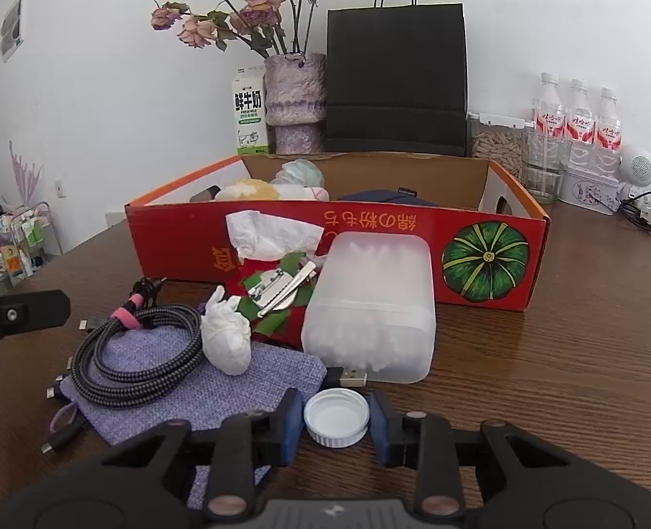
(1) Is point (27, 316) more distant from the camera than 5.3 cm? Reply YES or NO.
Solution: YES.
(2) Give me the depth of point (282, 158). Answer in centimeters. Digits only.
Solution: 46.2
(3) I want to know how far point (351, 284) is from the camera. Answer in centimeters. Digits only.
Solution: 18.7
